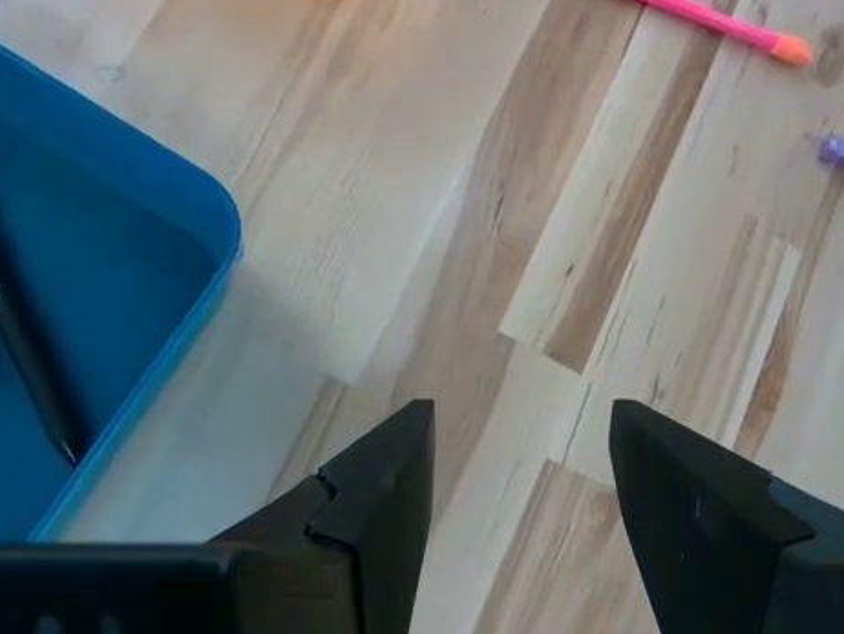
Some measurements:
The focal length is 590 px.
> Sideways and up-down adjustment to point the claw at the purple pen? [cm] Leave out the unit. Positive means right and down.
[+18, -4]
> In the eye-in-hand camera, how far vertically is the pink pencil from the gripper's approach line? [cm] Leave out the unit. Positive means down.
-9
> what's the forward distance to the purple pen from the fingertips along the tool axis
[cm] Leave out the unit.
23
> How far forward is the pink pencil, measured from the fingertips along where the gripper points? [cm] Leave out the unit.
24
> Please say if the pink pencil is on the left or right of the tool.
right
